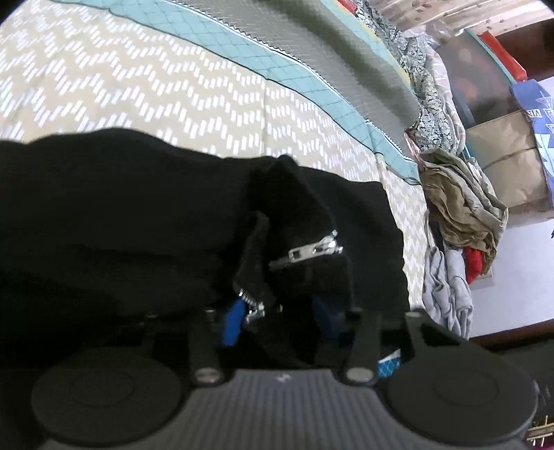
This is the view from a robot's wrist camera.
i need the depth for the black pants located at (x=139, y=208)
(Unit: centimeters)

12.7cm

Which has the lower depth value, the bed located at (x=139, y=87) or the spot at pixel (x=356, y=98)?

the bed located at (x=139, y=87)

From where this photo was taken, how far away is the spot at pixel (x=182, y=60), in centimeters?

20.1cm

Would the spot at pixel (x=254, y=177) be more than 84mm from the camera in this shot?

yes

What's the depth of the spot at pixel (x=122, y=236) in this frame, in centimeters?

11.8cm

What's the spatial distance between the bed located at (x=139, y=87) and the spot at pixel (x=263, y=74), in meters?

0.166m

